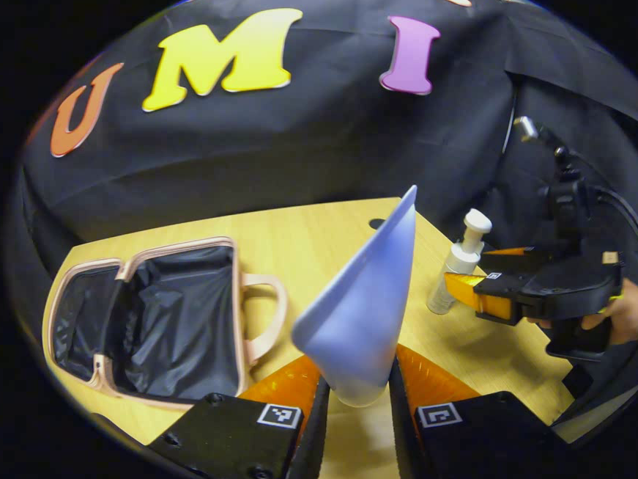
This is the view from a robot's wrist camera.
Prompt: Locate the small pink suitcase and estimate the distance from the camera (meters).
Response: <256, 326>, 0.315 metres

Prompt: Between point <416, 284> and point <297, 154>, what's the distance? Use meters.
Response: 0.404 metres.

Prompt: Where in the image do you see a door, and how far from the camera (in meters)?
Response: Not in the image.

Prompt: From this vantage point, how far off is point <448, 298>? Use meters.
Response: 0.291 metres.

